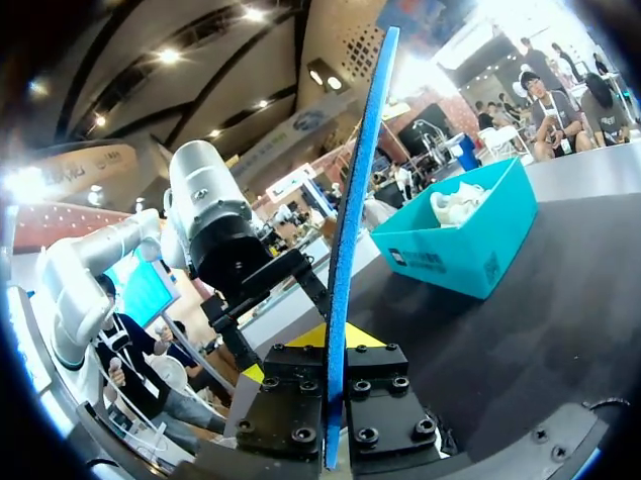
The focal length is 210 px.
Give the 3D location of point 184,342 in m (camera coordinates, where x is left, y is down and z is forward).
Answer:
(0.954, 0.686, 1.124)

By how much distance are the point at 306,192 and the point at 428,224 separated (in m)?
2.33

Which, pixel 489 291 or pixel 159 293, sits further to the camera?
pixel 159 293

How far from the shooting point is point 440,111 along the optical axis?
4488 mm

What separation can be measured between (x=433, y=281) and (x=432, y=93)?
20.929 feet

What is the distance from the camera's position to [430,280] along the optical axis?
16.32 inches

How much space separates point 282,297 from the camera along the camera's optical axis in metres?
1.28

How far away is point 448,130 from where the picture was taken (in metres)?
4.65

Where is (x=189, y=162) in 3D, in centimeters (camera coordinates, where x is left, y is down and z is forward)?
(19.9, -11.8, 26.2)

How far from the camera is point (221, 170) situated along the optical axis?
0.902 ft

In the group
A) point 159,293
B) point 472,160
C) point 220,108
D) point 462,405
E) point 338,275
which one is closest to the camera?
point 338,275

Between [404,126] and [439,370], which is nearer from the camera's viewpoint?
[439,370]

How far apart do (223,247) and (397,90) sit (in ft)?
22.23

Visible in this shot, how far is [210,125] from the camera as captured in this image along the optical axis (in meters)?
4.81

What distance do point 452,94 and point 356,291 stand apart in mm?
6269

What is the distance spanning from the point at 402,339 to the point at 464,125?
636.9 cm

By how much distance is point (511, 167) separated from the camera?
27.5 cm

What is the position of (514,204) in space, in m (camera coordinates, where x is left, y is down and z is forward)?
(-0.361, -0.071, 0.272)

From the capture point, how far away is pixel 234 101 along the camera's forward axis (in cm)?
460.3

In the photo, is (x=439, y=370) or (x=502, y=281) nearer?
(x=439, y=370)

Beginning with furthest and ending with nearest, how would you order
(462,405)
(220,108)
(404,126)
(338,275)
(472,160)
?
(404,126) > (220,108) > (472,160) > (462,405) > (338,275)

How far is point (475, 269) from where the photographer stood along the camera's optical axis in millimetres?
260

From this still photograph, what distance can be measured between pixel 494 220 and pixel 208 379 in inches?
91.14
